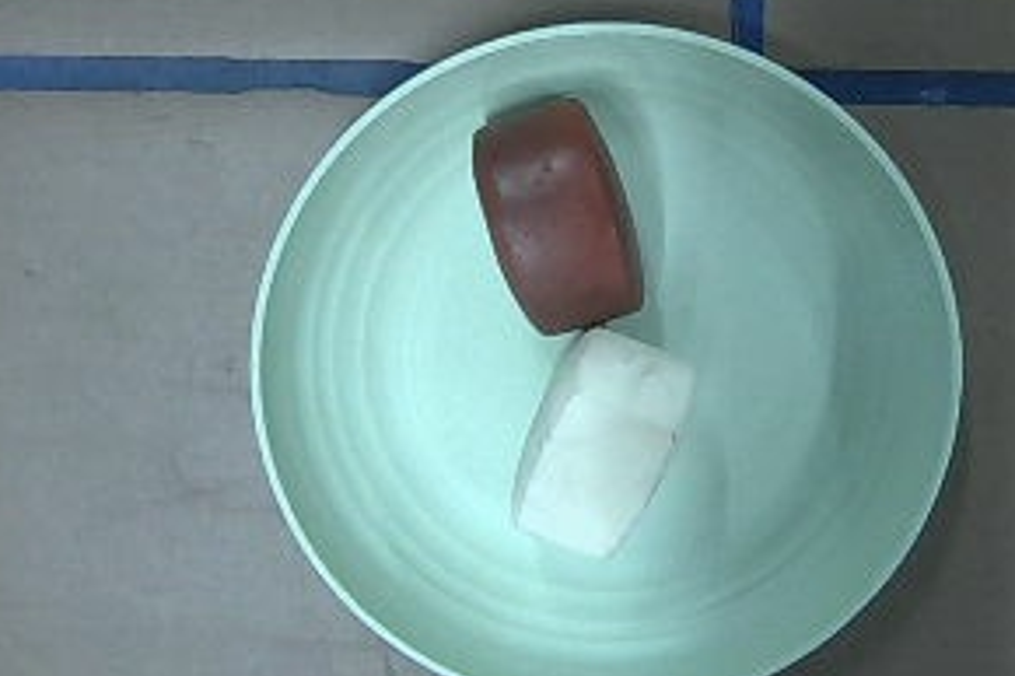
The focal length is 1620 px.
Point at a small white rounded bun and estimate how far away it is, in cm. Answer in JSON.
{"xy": [600, 443], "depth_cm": 43.3}
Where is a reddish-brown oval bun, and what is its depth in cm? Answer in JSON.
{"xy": [561, 211], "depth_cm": 43.2}
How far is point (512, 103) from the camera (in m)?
0.460
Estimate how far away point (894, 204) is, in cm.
45.1
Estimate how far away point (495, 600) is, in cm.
48.4
